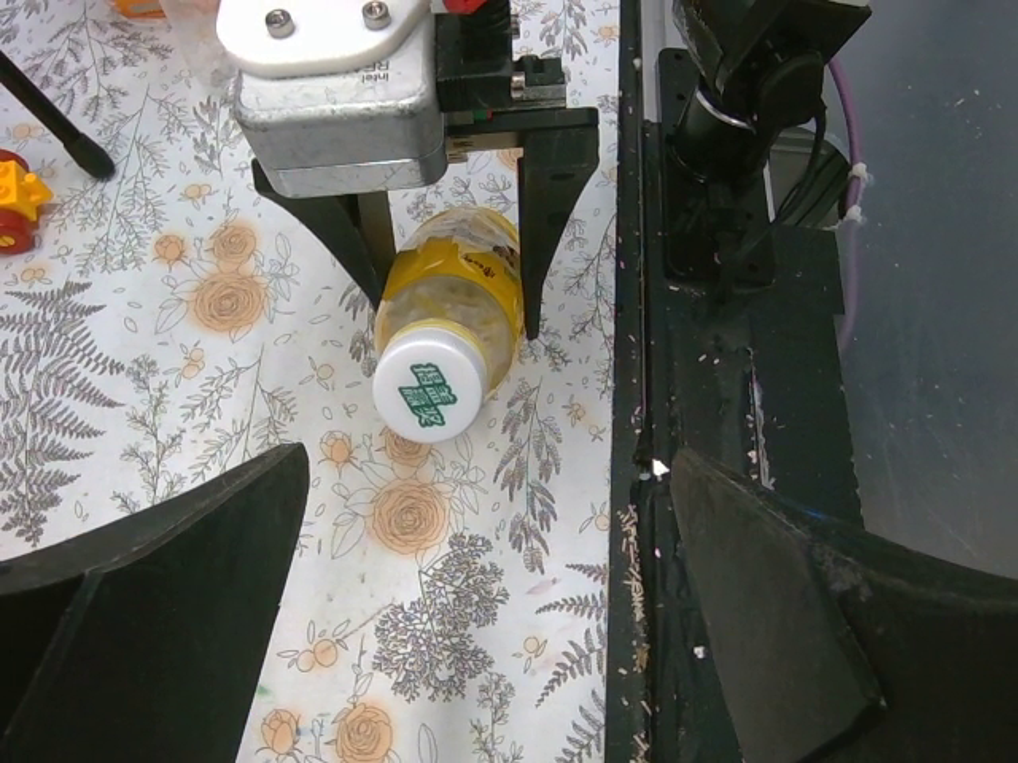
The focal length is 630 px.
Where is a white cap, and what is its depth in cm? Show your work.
Position in the image: (430, 388)
Edges: (430, 321), (430, 442)
Span in pixels = 442 - 321 = 121 px
True span ~ 3.3 cm
Distance = focal length * true span / span in pixels = 630 * 3.3 / 121 = 17.2 cm
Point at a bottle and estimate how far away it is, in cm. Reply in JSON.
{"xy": [433, 340], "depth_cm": 15.9}
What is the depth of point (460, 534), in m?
0.330
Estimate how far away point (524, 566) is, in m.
0.326
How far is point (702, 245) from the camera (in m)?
0.403
